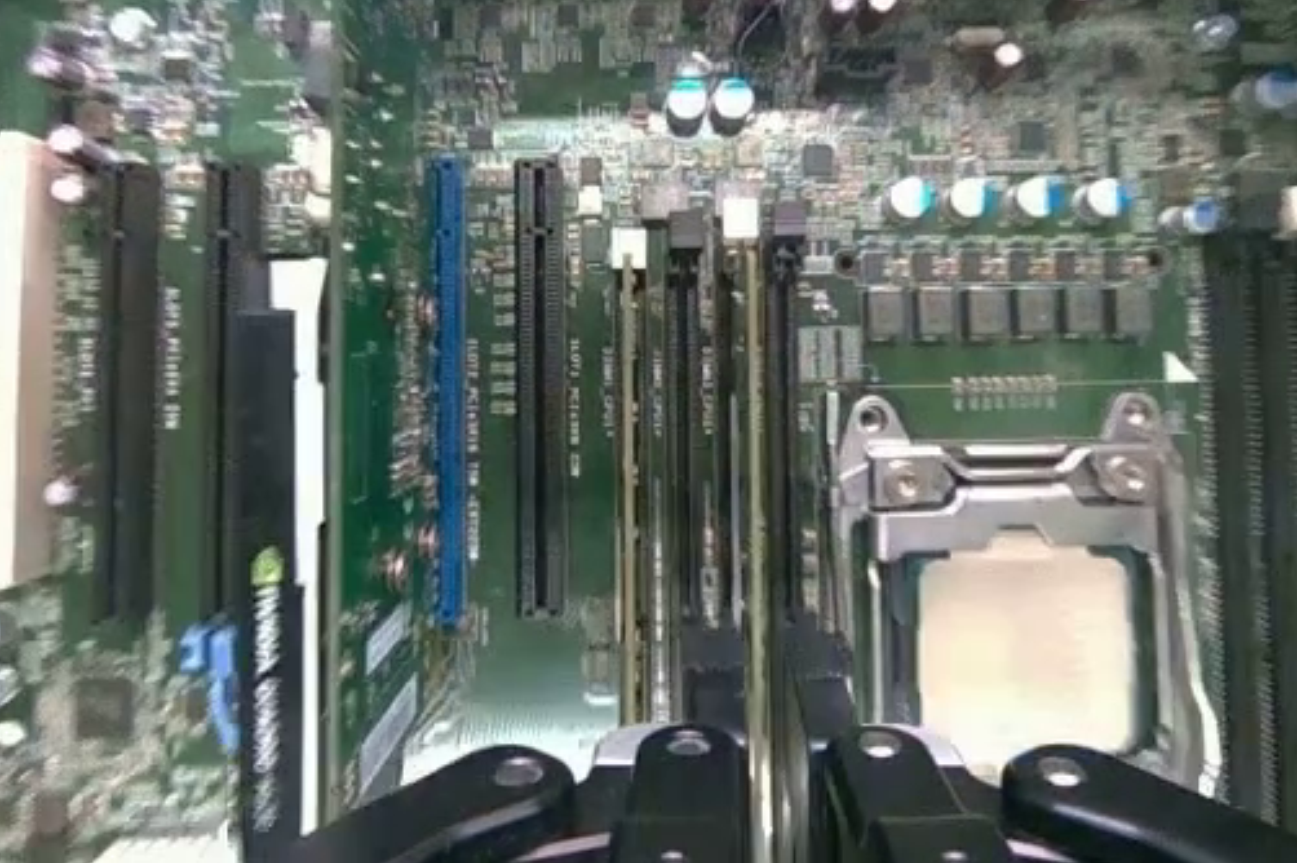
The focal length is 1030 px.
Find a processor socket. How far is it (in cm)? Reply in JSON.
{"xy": [1014, 608], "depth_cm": 20.4}
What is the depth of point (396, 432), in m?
0.165
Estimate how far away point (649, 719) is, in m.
0.199
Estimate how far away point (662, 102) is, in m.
0.215
